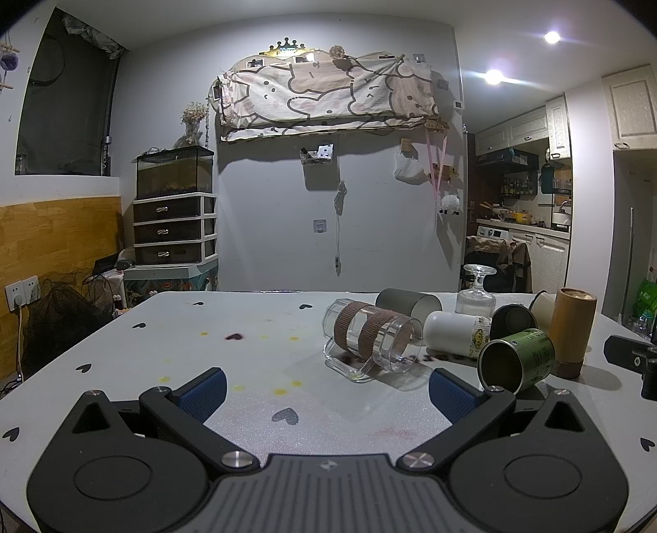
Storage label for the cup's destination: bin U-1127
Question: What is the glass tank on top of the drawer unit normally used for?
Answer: A glass tank like that is normally used for keeping fish or other small animals.

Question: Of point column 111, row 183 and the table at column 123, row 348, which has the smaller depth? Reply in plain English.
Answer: Going with the table at column 123, row 348.

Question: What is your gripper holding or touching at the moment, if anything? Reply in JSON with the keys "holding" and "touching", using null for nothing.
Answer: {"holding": null, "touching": null}

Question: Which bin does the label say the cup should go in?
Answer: The cup should go in bin U-1127.

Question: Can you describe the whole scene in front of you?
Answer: I'm facing a white table decorated with dark hearts, with several cups and cylindrical containers grouped on it, some lying on their sides. Behind it is a pale wall with a covered wall-mounted unit, and a drawer unit with a glass tank on top stands to the left. A kitchen area with light cabinets is visible on the right.

